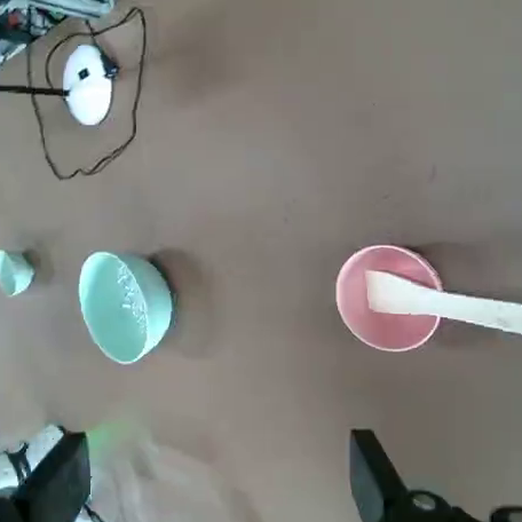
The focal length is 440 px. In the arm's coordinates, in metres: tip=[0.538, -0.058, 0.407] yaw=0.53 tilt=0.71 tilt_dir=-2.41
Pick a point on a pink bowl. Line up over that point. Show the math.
Pink bowl: at (393, 330)
Going straight down, the gripper lands at: (494, 253)
Offset right in the image ≈ -0.089 m
Offset up in the image ≈ -0.095 m
Image right, in the arm's axes = (cos(yaw), sin(yaw)) = (cos(0.53), sin(0.53)) = (0.863, 0.506)
Image up, in the arm's axes = (-sin(yaw), cos(yaw)) = (-0.506, 0.863)
Move = offset right · image right + offset up · image up = -0.089 · (0.863, 0.506) + (-0.095) · (-0.506, 0.863) = (-0.029, -0.127) m
Goal = tip + move = (0.538, -0.058) + (-0.029, -0.127) = (0.509, -0.185) m
Length of the move = √((-0.029)² + (-0.127)²) = 0.130 m
Already lined up (within 0.02 m)? 0.130 ≥ 0.02, so no
